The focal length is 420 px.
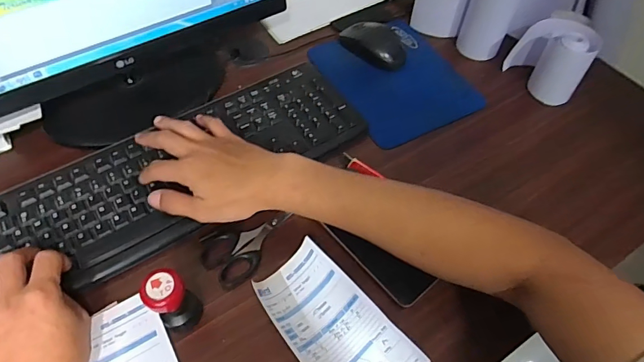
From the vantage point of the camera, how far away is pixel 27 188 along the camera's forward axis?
46.9cm

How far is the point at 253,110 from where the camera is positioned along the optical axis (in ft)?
1.767

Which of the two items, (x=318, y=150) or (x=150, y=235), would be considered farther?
(x=318, y=150)

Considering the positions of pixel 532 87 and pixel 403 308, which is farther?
pixel 532 87

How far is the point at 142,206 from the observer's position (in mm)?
460

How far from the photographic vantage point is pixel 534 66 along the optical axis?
1.932ft

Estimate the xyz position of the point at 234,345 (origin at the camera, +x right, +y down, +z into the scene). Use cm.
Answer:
(-8.3, 15.6, 39.8)

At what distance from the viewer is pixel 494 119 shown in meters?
0.559

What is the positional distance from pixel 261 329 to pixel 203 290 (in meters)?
0.075

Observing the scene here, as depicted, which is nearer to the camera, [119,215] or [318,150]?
[119,215]

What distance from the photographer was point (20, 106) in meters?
0.471

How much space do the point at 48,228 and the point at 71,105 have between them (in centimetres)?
18.1

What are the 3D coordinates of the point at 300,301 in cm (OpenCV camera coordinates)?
(-2.1, 12.1, 42.2)

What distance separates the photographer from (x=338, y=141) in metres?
0.517

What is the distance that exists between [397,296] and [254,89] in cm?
32.4

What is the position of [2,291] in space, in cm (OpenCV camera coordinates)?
(-26.4, 9.1, 34.6)

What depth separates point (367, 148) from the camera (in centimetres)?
54.2

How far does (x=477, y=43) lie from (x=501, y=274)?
40.7cm

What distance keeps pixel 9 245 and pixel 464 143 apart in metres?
0.534

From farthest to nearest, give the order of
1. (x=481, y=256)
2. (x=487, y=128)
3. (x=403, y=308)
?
(x=487, y=128)
(x=403, y=308)
(x=481, y=256)

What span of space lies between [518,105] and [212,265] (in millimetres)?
457

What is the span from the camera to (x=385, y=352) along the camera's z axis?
390mm

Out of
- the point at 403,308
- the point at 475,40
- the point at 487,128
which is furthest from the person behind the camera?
the point at 475,40
